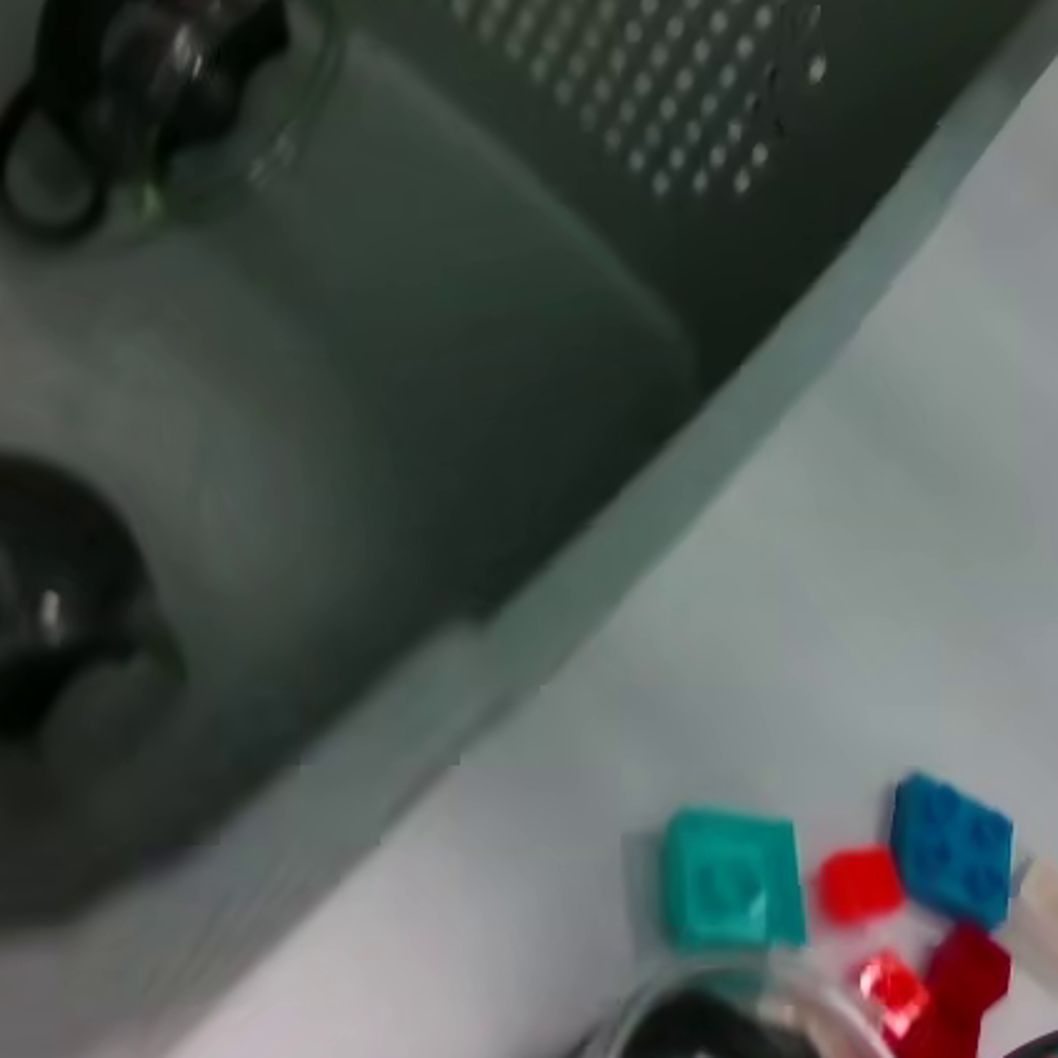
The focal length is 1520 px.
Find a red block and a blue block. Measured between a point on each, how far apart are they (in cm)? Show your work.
Red block: pixel (856, 884), depth ≈ 37.8 cm
Blue block: pixel (951, 841), depth ≈ 40.0 cm
Difference in the image plane ≈ 2.9 cm
Depth difference = 40.0 - 37.8 = 2.2 cm
Total distance = sqrt(difference in the image plane^2 + depth difference^2) = sqrt(2.9^2 + 2.2^2) = 3.6 cm
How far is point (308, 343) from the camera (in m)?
0.407
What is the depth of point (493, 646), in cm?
19.6
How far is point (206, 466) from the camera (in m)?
0.374
